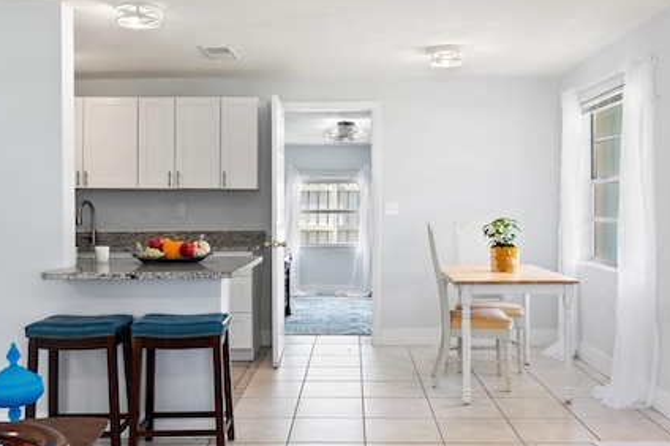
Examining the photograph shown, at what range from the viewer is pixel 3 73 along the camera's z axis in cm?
353

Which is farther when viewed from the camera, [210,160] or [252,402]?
[210,160]

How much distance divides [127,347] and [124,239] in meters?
2.59

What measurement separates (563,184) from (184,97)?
3.30 metres

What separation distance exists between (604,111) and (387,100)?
1.80m

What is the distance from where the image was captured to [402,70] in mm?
5331

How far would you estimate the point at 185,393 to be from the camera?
3437 millimetres

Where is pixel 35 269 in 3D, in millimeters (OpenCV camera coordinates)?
(-1651, 256, 3507)

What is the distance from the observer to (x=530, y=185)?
18.7ft

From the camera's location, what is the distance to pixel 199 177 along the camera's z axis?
5.39 meters

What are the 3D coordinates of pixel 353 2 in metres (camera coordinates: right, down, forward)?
(0.10, -1.24, 3.56)

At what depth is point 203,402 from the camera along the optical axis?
3.44 metres

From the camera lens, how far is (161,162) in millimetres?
5382

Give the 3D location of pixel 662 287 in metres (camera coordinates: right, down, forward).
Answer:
(1.97, 0.38, 3.83)

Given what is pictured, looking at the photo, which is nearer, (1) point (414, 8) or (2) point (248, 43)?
(1) point (414, 8)

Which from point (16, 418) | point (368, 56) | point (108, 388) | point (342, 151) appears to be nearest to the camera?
point (16, 418)

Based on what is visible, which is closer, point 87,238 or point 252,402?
point 252,402

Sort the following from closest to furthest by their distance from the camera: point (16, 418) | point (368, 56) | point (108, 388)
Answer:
1. point (16, 418)
2. point (108, 388)
3. point (368, 56)

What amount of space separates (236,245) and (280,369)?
4.10 ft

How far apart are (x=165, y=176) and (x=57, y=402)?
243cm

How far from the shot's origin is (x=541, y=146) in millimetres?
5696

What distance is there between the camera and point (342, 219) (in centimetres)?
1005

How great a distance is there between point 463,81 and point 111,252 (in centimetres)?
348
